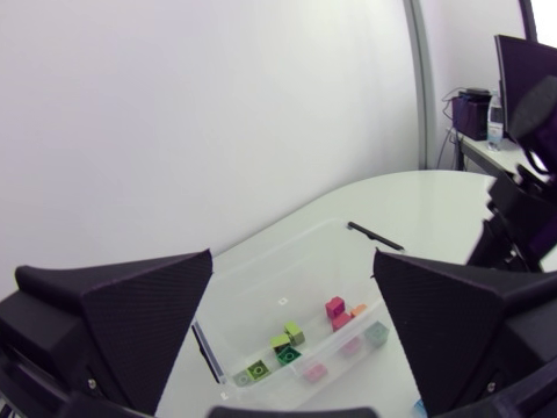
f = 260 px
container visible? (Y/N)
Y.
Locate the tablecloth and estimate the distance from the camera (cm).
No tablecloth in this image.
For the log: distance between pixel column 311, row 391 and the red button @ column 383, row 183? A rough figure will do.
No red button visible.
